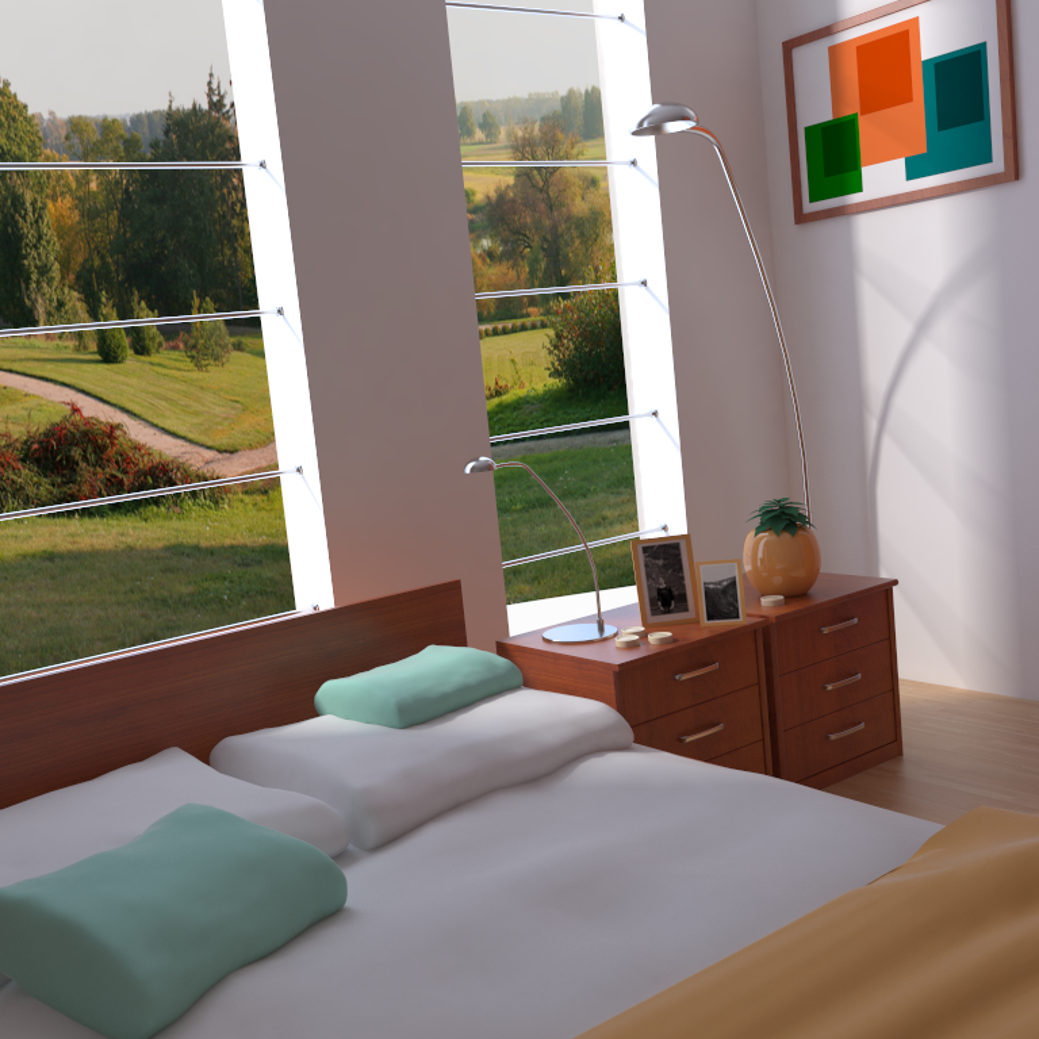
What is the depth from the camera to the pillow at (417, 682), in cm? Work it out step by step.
Edge pixels: (320, 715), (495, 654)
Physical span across the view: about 36.5 cm
Apparent span = sqrt((495 - 320)^2 + (715 - 654)^2) = 185 px
Focal length: about 1200 px
Depth = focal length * physical span / apparent span = 1200 * 36.5 / 185 = 236.8 cm
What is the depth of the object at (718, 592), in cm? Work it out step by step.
Edge pixels: (720, 560), (720, 624)
Physical span across the view: about 13.6 cm
Apparent span = 624 - 560 = 64 px
Depth = focal length * physical span / apparent span = 1200 * 13.6 / 64 = 255.0 cm
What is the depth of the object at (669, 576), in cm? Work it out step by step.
Edge pixels: (659, 536), (672, 625)
Physical span across the view: about 19.6 cm
Apparent span = sqrt((672 - 659)^2 + (625 - 536)^2) = 90 px
Depth = focal length * physical span / apparent span = 1200 * 19.6 / 90 = 261.3 cm
